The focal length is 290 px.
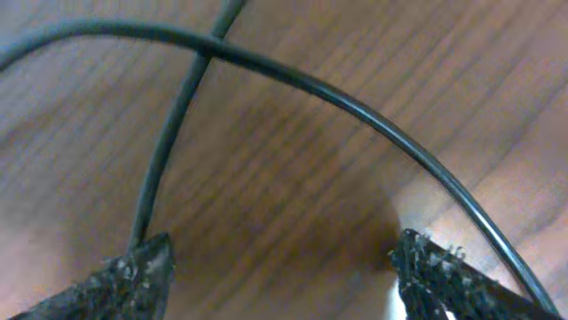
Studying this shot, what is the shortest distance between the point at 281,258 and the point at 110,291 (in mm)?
51

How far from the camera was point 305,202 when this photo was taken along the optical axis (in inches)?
3.89

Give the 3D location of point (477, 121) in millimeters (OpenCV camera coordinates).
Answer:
(67, -13, 98)

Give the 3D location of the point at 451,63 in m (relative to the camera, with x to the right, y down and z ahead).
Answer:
(0.058, -0.033, 0.098)

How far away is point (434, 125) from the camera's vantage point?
9.8cm

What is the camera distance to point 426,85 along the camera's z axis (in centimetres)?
9.8

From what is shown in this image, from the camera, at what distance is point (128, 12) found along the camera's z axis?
0.333ft

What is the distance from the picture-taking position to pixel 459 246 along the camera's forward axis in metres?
0.097

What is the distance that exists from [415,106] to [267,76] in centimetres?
5.2

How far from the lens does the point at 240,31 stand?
3.95 inches

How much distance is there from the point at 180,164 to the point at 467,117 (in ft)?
0.328

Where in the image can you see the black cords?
[356,101]

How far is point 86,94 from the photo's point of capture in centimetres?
10.1

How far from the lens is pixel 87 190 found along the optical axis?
0.101 meters

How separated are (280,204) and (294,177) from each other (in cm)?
1.0
